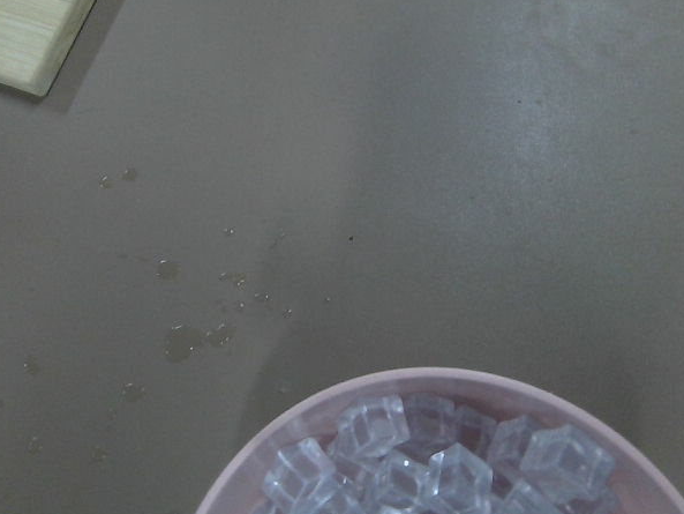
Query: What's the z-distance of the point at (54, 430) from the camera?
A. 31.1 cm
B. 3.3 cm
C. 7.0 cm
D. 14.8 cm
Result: A
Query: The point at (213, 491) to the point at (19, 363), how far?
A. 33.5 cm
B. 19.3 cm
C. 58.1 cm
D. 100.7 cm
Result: B
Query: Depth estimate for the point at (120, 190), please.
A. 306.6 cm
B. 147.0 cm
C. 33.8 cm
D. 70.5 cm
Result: C
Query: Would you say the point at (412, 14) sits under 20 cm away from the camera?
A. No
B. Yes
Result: A
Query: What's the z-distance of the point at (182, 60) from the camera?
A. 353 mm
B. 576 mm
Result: A
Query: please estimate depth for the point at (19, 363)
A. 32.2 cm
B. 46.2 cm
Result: A
